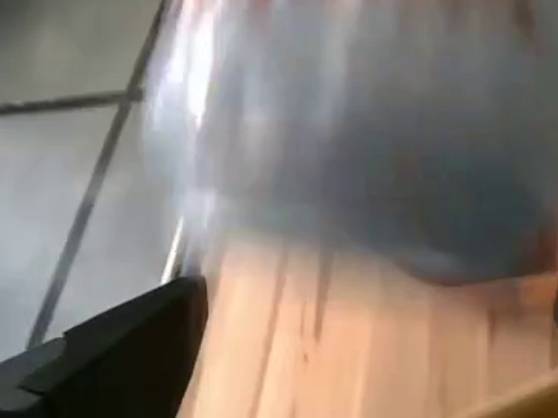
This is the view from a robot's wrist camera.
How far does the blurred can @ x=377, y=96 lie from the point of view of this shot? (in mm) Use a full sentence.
The blurred can @ x=377, y=96 sits 118 millimetres from the camera.
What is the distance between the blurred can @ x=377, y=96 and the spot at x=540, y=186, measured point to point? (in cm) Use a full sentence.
The distance separating the blurred can @ x=377, y=96 and the spot at x=540, y=186 is roughly 5.2 centimetres.
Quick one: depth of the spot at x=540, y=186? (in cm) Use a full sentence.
The camera is separated from the spot at x=540, y=186 by 12.6 centimetres.
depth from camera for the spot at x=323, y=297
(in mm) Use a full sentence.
The distance between the lens and the spot at x=323, y=297 is 423 millimetres.
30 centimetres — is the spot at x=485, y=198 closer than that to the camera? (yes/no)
yes
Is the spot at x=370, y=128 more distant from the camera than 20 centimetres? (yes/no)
no
